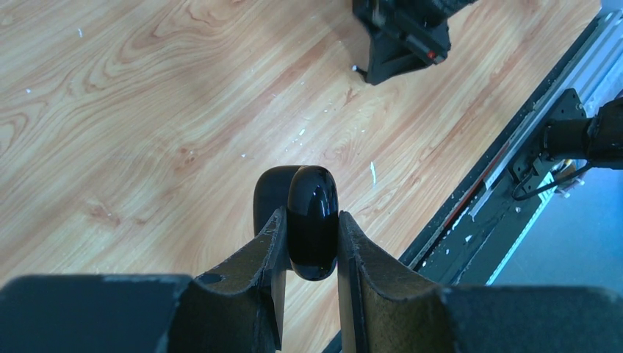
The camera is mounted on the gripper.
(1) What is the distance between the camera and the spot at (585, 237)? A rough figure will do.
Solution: Judging by eye, the spot at (585, 237) is 59 cm from the camera.
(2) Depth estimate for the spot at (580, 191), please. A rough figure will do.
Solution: The spot at (580, 191) lies at roughly 57 cm from the camera.
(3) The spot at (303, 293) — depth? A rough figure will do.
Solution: The spot at (303, 293) is at a depth of 37 cm.
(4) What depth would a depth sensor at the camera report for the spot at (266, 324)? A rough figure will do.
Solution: The camera is separated from the spot at (266, 324) by 7 cm.
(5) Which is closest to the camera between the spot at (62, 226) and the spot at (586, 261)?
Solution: Of the two, the spot at (62, 226) and the spot at (586, 261), the one nearest the camera is the spot at (62, 226).
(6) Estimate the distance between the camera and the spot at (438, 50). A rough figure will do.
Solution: From where the picture was taken, the spot at (438, 50) is about 28 cm away.
